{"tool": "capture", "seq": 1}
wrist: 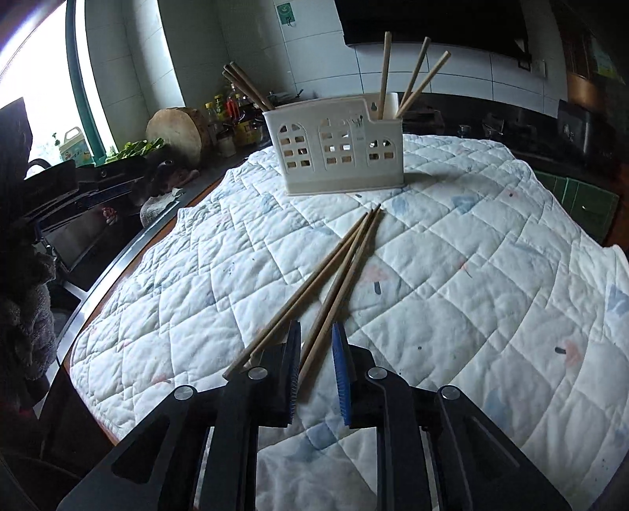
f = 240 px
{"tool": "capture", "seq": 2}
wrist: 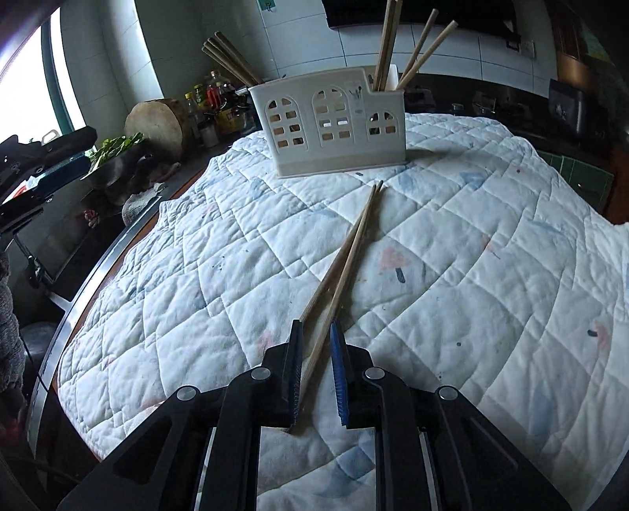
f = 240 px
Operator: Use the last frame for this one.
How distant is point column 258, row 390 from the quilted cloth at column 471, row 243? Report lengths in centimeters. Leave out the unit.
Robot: 19.7
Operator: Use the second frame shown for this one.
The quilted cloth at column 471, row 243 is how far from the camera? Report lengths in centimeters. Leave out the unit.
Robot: 17.7
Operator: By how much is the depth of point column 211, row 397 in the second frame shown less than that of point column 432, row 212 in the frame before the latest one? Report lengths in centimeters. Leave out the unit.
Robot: 20.7
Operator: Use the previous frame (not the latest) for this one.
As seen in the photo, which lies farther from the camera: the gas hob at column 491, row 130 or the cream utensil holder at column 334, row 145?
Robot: gas hob
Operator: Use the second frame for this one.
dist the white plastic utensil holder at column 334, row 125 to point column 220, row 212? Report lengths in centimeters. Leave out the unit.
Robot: 19.0
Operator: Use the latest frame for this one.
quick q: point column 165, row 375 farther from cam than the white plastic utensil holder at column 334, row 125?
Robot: no
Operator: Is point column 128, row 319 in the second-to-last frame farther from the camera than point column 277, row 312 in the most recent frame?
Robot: yes
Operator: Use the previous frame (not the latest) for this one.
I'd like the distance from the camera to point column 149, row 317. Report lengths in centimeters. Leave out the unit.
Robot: 23.9
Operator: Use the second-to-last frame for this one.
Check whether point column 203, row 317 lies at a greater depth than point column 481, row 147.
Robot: no
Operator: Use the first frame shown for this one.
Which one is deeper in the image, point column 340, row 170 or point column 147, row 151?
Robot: point column 147, row 151
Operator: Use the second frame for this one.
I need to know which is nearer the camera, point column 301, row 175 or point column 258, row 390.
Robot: point column 258, row 390
